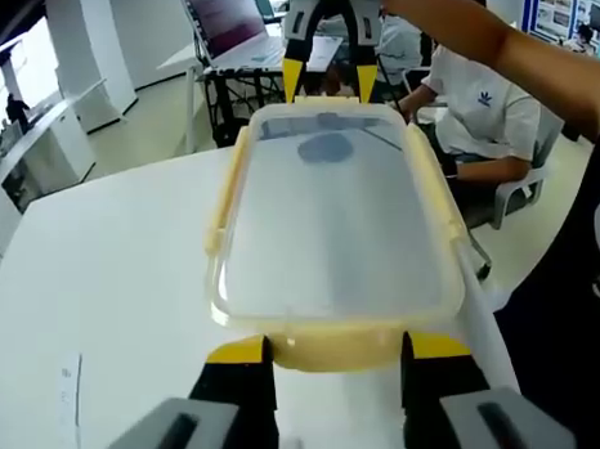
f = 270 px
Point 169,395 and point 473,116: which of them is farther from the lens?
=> point 473,116
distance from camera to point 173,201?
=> 0.459m
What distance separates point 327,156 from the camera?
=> 0.199m
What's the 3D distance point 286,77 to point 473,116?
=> 0.724m
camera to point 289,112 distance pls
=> 0.227m
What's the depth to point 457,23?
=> 0.237m
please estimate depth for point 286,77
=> 0.230m
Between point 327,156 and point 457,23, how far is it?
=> 0.279m
